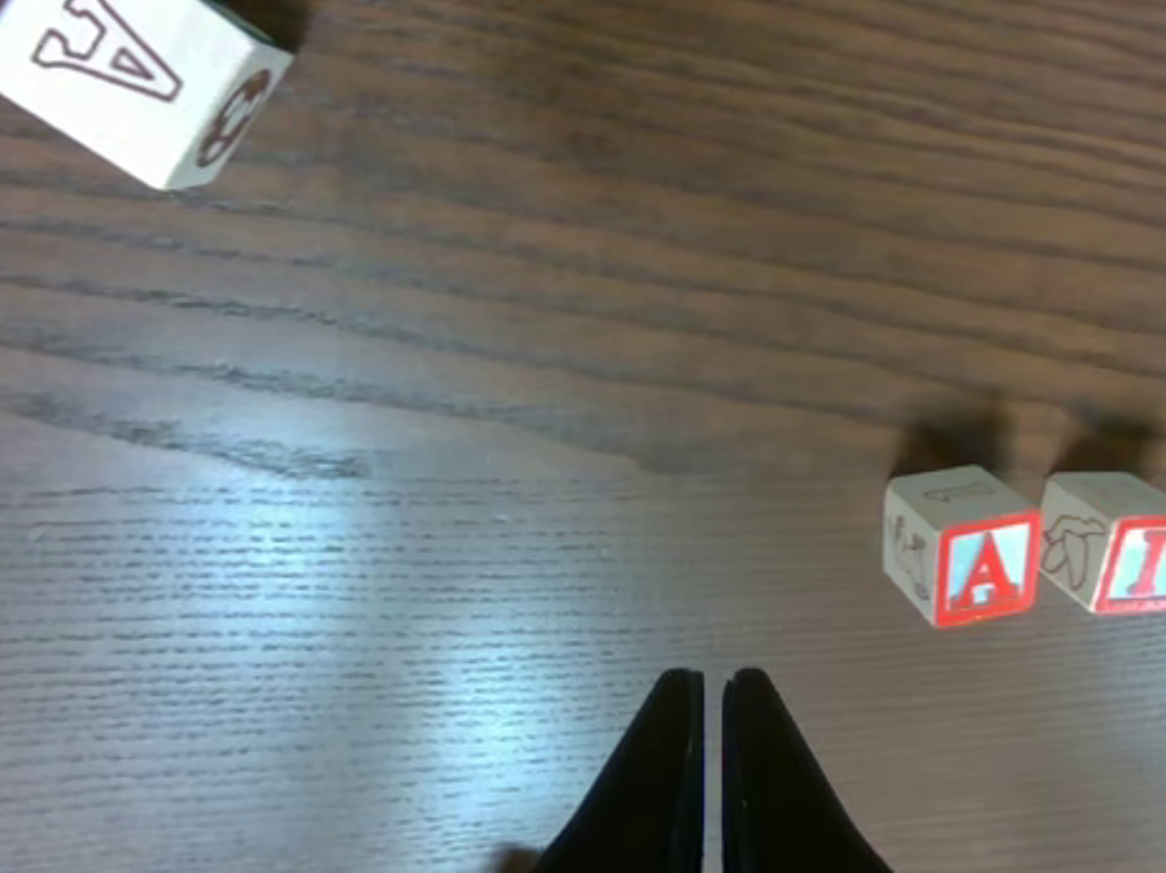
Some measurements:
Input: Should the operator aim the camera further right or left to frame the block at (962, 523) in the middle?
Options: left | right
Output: right
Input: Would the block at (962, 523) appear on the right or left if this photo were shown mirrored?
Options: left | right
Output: left
